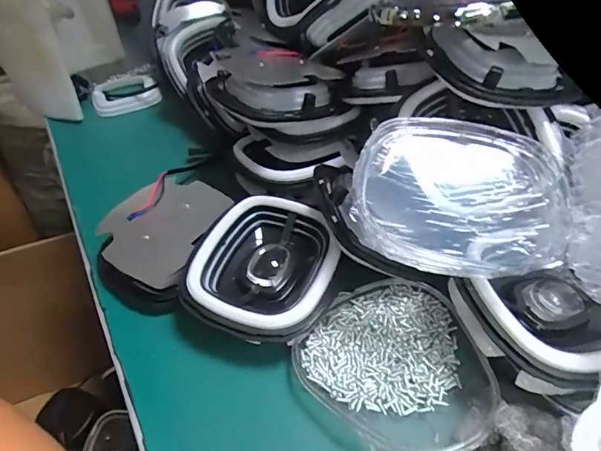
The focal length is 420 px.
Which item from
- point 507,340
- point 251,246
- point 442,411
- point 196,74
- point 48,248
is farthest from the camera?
point 48,248

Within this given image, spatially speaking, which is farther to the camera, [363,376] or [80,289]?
[80,289]

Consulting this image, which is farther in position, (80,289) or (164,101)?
(80,289)

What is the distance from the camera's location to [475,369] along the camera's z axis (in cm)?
32.8

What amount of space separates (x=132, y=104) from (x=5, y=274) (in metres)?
0.475

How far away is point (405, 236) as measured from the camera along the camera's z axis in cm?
30.0

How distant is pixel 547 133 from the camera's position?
1.132 ft

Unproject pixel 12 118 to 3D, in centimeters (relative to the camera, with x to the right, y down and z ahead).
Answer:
(-80.4, -29.9, 117.7)

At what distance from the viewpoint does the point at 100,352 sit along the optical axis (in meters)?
1.024

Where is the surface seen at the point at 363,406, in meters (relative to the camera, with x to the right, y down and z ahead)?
(0.046, 0.133, 0.310)

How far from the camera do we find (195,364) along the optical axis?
35.9cm

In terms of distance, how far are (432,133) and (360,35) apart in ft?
0.573

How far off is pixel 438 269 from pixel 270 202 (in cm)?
17.3

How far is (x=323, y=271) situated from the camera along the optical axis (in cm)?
34.4

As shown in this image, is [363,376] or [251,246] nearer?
[363,376]

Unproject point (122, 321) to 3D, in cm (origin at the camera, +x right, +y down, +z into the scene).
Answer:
(-16.6, 8.9, 39.2)

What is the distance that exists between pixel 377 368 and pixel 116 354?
22.8 centimetres

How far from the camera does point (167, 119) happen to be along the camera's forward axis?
70.4 cm

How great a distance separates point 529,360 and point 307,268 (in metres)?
0.180

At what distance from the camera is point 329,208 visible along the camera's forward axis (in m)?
0.364

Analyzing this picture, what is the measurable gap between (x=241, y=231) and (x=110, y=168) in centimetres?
53.4

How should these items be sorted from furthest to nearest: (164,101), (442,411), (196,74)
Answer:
1. (164,101)
2. (196,74)
3. (442,411)

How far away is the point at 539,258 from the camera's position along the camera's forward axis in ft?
0.949
